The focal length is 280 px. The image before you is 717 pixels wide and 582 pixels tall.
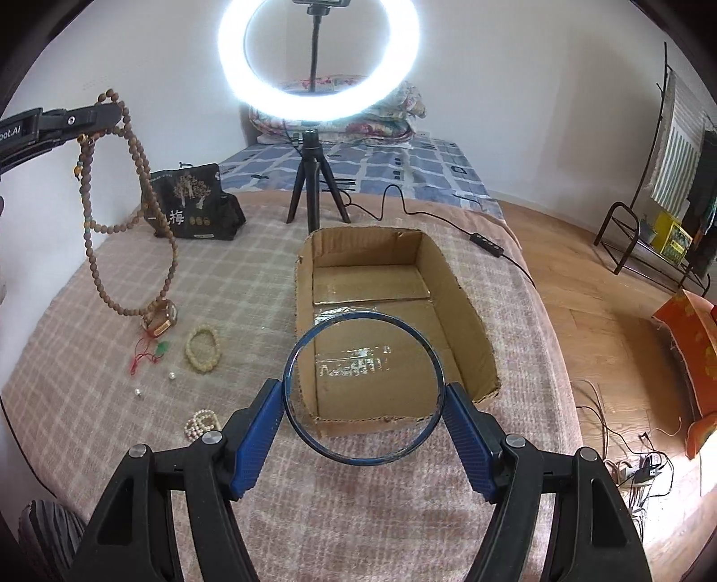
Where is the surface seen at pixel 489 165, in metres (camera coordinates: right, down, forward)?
(0.795, -0.902, 1.394)

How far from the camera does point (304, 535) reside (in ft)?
0.563

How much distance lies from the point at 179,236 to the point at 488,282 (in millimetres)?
578

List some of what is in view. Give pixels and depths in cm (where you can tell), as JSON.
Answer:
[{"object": "thin dark-blue glass bangle", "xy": [364, 390]}, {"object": "long brown wooden bead necklace", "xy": [135, 215]}, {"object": "brown cardboard box", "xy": [466, 314], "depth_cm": 28.0}, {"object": "pink-and-cream checked blanket", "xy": [251, 287], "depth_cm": 36.9}]

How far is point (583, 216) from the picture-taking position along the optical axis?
4.600 feet

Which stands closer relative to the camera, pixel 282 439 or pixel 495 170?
pixel 282 439

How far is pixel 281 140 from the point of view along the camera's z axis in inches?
40.15

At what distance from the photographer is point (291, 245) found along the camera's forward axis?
0.443 m

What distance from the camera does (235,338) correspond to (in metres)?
0.308

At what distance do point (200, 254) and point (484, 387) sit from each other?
1.548 feet

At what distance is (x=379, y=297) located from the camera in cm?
35.6

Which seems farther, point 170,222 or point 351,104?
point 170,222

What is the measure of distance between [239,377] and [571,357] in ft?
3.073

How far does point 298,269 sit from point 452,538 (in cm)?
31.4

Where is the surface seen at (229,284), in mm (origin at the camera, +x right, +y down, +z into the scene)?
(-193, -40, 372)

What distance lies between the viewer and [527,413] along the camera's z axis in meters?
0.252

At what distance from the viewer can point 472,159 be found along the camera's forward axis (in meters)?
1.396

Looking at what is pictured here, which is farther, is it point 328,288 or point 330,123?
point 330,123
